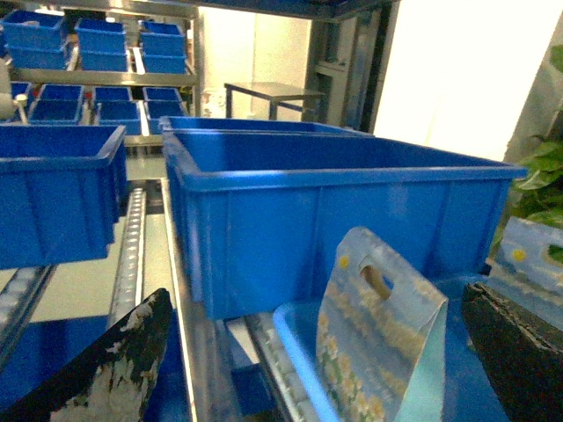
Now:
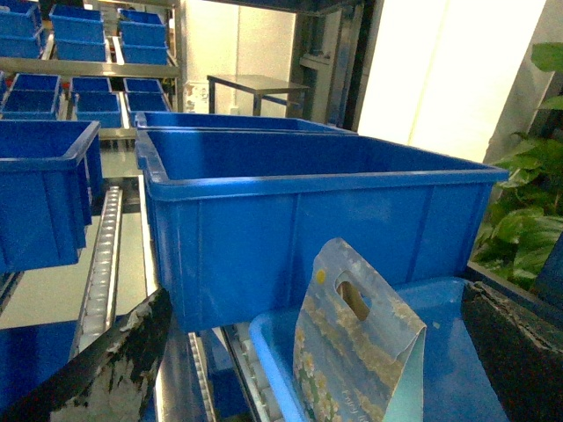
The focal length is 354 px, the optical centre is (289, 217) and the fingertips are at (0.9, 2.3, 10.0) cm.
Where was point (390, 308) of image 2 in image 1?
[412, 286]
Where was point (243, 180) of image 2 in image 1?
[269, 173]
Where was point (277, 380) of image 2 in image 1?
[301, 363]
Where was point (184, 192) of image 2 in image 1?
[214, 183]
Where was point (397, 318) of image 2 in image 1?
[418, 295]
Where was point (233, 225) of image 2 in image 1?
[259, 216]
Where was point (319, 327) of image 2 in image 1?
[342, 310]
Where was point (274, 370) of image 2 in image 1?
[298, 354]
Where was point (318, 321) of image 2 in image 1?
[342, 305]
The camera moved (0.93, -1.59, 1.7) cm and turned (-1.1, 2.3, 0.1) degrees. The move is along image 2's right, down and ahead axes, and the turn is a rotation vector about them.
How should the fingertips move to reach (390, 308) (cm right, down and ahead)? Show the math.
In image 1: (412, 286)
Lens distortion: small
Without the rotation = (412, 286) rotated by (1.1, -2.3, -0.1) degrees = (396, 278)
Disparity in y = 278 - 308 = -30 px
Pixels from centre = 278 - 217 = 61 px
Depth = (focal length * move down - pixels from centre * move ahead) / disparity = (354 * (-1.59) - 61 * 1.7) / (-30) = (-562.86 - 103.7) / (-30) = -666.56 / (-30) = 22.2 cm
Right of the camera = (x - centre x) * depth / focal length = (390 - 289) * 22.2 / 354 = 6.3 cm
Down from the camera = (y - centre y) * depth / focal length = (308 - 217) * 22.2 / 354 = 5.7 cm
Offset = (right, down, depth) - fingertips = (6.3, 5.7, 22.2) - (0.9, 2.3, 10.0) = (5.4, 3.4, 12.2) cm
Between the fingers? no
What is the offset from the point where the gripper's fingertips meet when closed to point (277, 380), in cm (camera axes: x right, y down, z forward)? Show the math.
In image 1: (301, 363)
Lens distortion: small
Without the rotation = (301, 363) rotated by (1.1, -2.3, -0.1) degrees = (287, 355)
Disparity in y = 355 - 380 = -25 px
Pixels from centre = 355 - 217 = 138 px
Depth = (focal length * move down - pixels from centre * move ahead) / disparity = (354 * (-1.59) - 138 * 1.7) / (-25) = (-562.86 - 234.6) / (-25) = -797.46 / (-25) = 31.9 cm
Right of the camera = (x - centre x) * depth / focal length = (277 - 289) * 31.9 / 354 = -1.1 cm
Down from the camera = (y - centre y) * depth / focal length = (380 - 217) * 31.9 / 354 = 14.7 cm
Offset = (right, down, depth) - fingertips = (-1.1, 14.7, 31.9) - (0.9, 2.3, 10.0) = (-2.0, 12.4, 21.9) cm
Between the fingers? no
